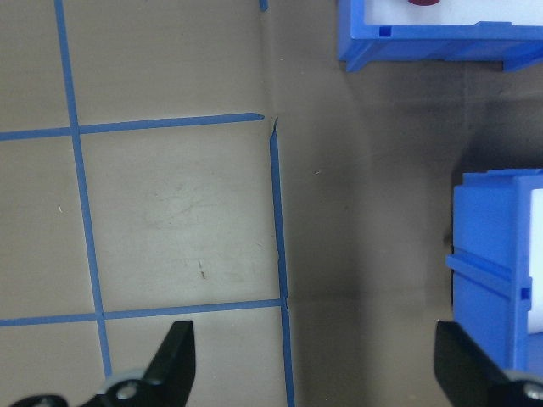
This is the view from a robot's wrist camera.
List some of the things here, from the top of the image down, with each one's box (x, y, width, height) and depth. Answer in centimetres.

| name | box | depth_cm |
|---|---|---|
| blue plastic bin | [338, 0, 205, 71] | 35.3 |
| blue plastic bin | [447, 170, 96, 206] | 40.3 |

